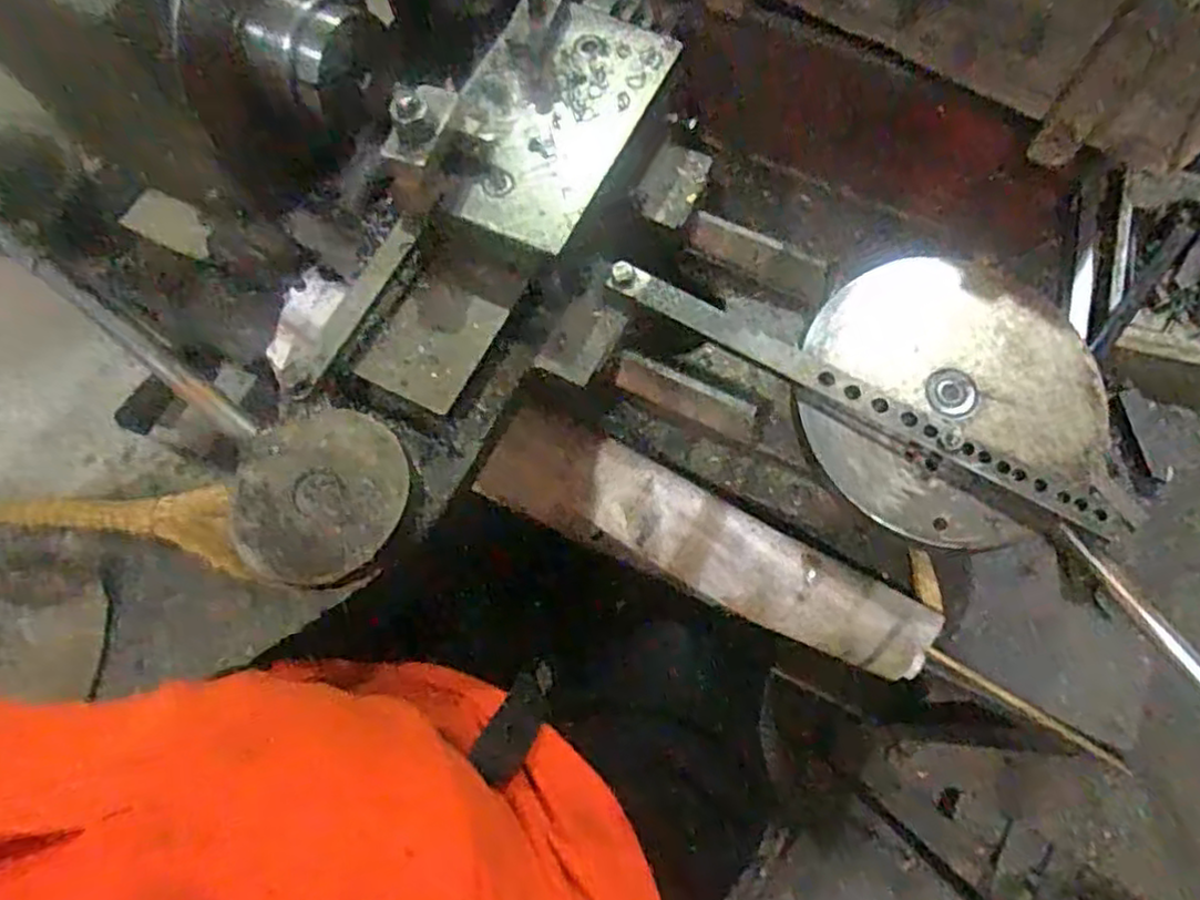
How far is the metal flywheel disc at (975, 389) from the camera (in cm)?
47.3
